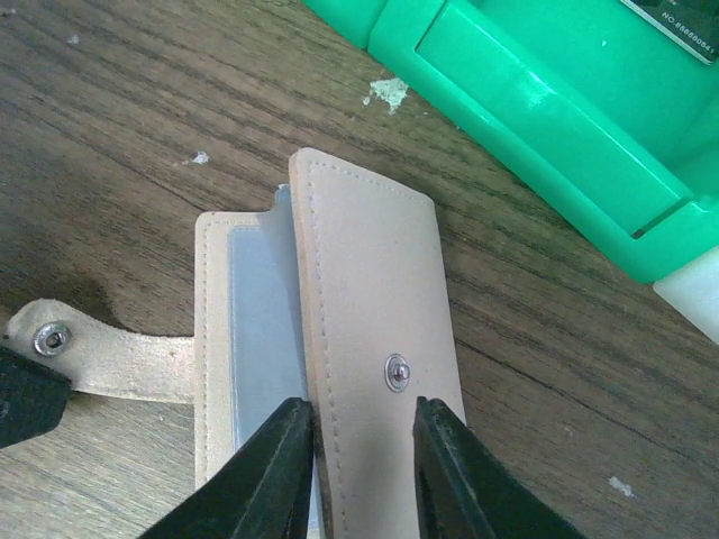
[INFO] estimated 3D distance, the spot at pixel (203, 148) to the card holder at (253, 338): 7 cm
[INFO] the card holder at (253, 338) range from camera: 14 cm
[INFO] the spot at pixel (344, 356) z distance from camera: 10 cm
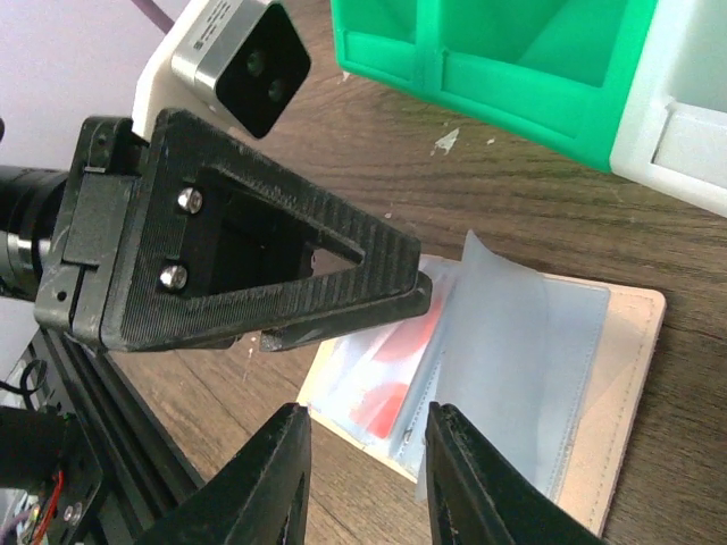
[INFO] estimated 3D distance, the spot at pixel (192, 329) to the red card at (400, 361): 12 cm
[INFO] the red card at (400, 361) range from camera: 21 cm
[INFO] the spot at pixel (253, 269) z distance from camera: 19 cm
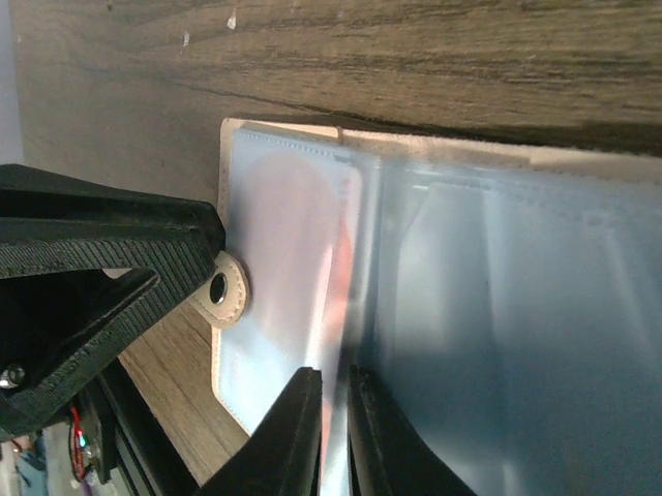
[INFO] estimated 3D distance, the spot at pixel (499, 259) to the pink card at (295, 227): 5 cm
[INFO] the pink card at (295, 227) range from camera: 10 cm
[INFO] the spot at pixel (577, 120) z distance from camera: 6 cm
